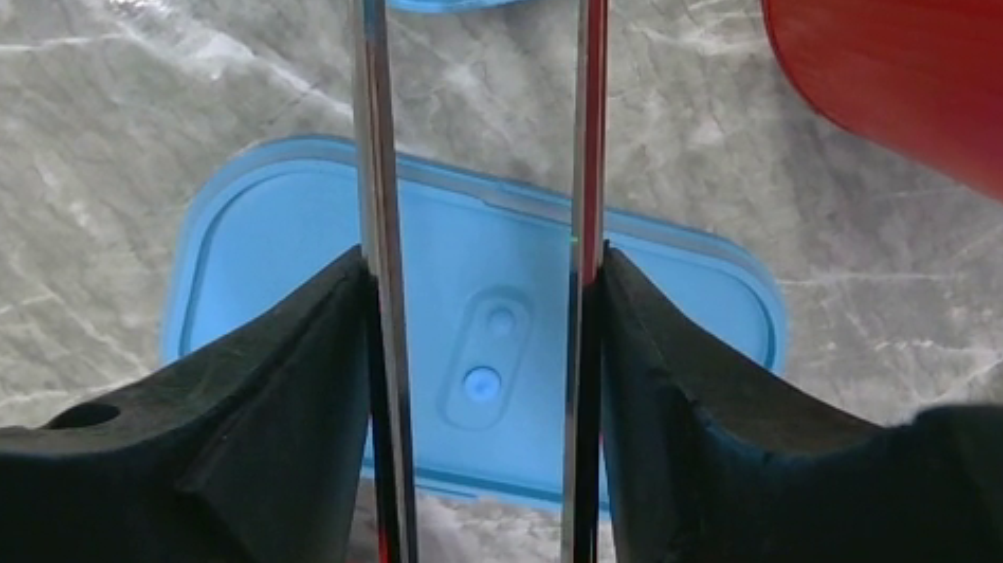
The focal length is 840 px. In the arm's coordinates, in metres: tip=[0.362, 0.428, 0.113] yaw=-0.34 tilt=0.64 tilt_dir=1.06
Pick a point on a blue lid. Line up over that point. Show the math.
Blue lid: at (485, 240)
Spot straight below the gripper: (456, 143)
Offset right in the image ≈ 0.007 m
Offset up in the image ≈ -0.027 m
Image right, in the arm's axes = (cos(yaw), sin(yaw)) = (cos(-0.34), sin(-0.34)) = (0.943, -0.333)
Image up, in the arm's axes = (-sin(yaw), cos(yaw)) = (0.333, 0.943)
Move = offset right × image right + offset up × image up = 0.007 × (0.943, -0.333) + (-0.027) × (0.333, 0.943) = (-0.002, -0.028) m
Target = tip + move = (0.362, 0.428) + (-0.002, -0.028) = (0.360, 0.400) m
Length of the move = √((-0.002)² + (-0.028)²) = 0.028 m
Lined up to begin with (within 0.02 m)? 0.028 ≥ 0.02, so no
